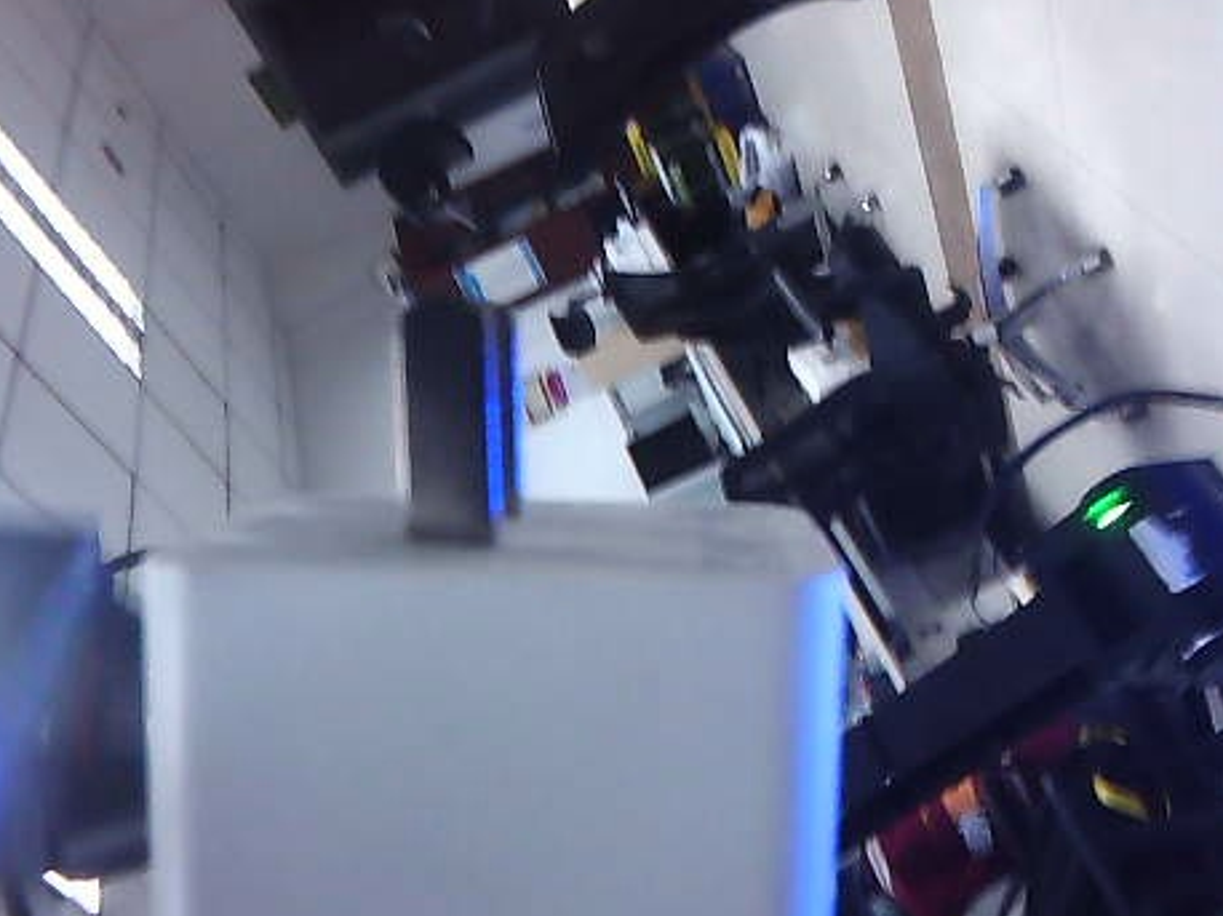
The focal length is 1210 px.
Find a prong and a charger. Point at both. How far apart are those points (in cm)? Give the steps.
Prong: pixel (460, 420), depth ≈ 8.4 cm
Charger: pixel (471, 813), depth ≈ 8.0 cm
Difference in the image plane ≈ 2.6 cm
Depth difference = 8.4 − 8.0 = 0.4 cm
Total distance = √(difference in the image plane² + depth difference²) = √(2.6² + 0.4²) = 2.6 cm
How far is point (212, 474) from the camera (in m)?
4.779
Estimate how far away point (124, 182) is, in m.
5.156
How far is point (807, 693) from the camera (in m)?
0.078
